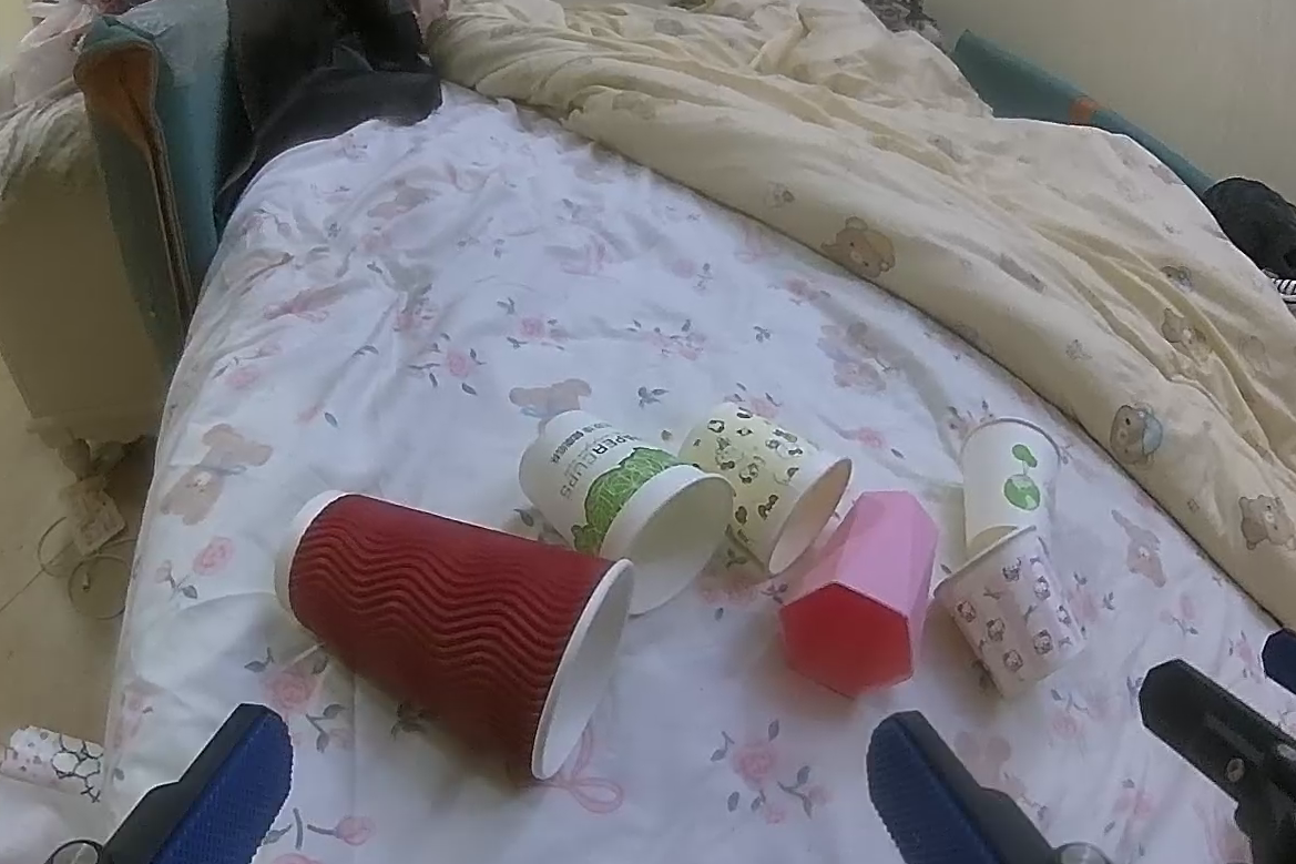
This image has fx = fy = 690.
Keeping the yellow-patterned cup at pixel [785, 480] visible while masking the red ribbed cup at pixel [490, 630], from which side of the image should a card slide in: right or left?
left
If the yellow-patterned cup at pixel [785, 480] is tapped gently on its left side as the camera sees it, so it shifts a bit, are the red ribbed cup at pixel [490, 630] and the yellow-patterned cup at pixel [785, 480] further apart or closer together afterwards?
further apart
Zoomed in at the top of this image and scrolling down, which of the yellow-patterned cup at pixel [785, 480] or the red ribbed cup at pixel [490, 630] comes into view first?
the yellow-patterned cup
